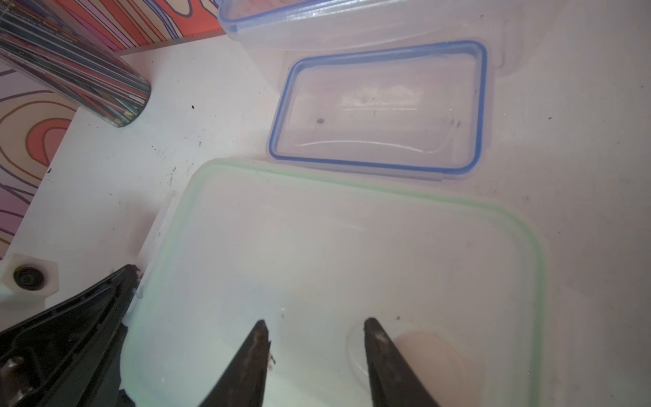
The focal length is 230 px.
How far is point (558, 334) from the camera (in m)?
0.127
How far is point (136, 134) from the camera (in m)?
0.330
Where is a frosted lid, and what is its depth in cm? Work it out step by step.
Pixel: (378, 112)
Opposite edges: (281, 99), (483, 112)
Size in pixels = √((483 - 281)² + (112 - 99)²) = 202 px
True size ≈ 18.6 cm
Distance from the camera = focal length · true size / size in pixels = 230 · 18.6 / 202 = 21.2 cm
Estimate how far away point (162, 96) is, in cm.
33.5
